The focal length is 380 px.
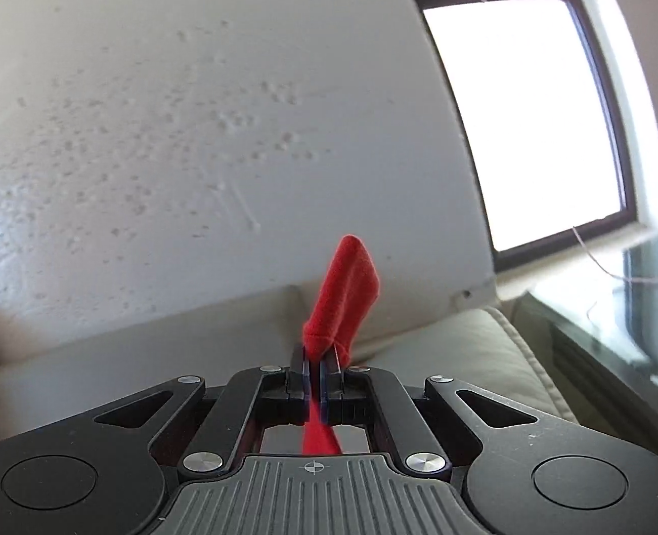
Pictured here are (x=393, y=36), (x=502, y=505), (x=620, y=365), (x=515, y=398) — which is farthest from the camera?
(x=393, y=36)

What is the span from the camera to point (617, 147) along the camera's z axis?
64.5 cm

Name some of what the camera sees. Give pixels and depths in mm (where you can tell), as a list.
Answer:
- pitted white wall (158, 150): 584 mm
- window (533, 119)

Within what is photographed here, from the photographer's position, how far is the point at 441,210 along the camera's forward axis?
59.9cm

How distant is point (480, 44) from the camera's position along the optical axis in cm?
62.1

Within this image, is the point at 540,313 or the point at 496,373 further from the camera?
the point at 540,313

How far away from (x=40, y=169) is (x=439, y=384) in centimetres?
82.9

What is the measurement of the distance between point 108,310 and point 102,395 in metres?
0.181

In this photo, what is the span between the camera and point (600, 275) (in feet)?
1.957

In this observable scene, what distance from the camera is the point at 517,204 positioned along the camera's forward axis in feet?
2.304

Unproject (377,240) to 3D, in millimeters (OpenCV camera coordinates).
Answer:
(78, -44, 613)

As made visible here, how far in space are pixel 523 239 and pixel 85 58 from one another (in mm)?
965

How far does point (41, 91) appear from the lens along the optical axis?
21.64 inches

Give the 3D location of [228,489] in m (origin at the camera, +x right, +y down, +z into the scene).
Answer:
(-0.016, 0.035, 0.051)

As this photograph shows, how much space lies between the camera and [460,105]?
0.654 m

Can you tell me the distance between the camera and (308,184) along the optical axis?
1.949ft

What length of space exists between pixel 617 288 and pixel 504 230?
268 mm

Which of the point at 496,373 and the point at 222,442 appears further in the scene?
the point at 496,373
